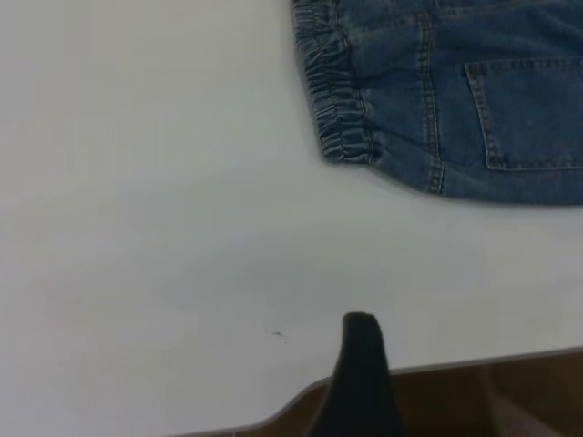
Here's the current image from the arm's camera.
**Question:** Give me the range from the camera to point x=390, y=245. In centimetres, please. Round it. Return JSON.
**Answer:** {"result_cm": 44}

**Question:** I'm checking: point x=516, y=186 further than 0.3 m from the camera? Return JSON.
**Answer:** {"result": true}

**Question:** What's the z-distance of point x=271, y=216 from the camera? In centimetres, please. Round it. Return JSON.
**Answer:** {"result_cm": 45}

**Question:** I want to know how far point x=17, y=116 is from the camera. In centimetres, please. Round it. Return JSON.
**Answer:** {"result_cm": 49}

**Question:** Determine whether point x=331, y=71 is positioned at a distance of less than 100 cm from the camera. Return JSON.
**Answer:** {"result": true}

